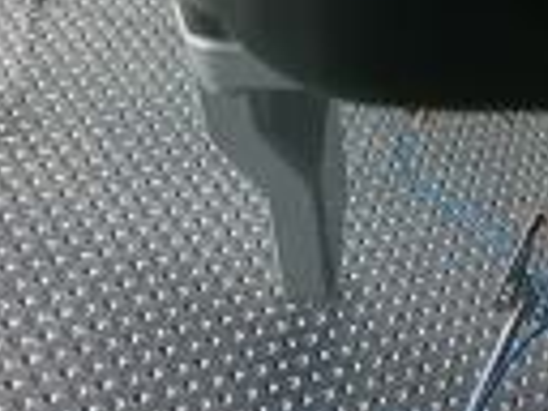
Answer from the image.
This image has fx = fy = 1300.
Prompt: What depth does the camera see the thin post at [485, 383] at? (in cm)
Response: 74.5 centimeters

Prompt: Checking: how far is point [541, 237] from my camera right now? (in cm)
Response: 90.9 centimeters

Prompt: point [70, 404] or point [503, 229] nearer to camera
Response: point [70, 404]

Prompt: Which one's further back, point [537, 186] or point [57, 310]?
Response: point [537, 186]

Prompt: Using depth, how far is the clip at [520, 271] from the thin post at [485, 383]? (in cm)
Response: 12.7 centimeters

Prompt: I need to know: is the clip at [520, 271] over 44 centimeters from the camera?
Response: yes

